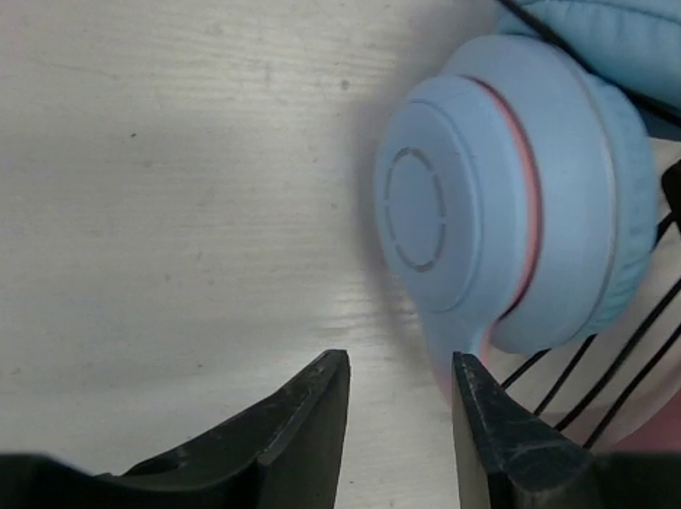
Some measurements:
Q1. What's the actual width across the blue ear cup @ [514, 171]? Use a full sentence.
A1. The physical width of the blue ear cup @ [514, 171] comes out to 0.078 m.

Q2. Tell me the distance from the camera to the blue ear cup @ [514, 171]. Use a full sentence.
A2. The blue ear cup @ [514, 171] sits 0.135 m from the camera.

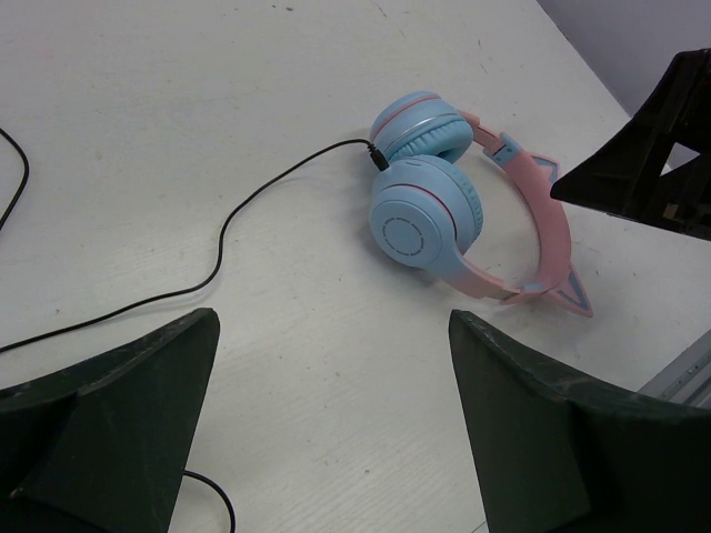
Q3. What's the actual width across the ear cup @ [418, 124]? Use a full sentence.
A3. The physical width of the ear cup @ [418, 124] comes out to 0.077 m.

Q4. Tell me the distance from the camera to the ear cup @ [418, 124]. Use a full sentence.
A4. The ear cup @ [418, 124] sits 0.329 m from the camera.

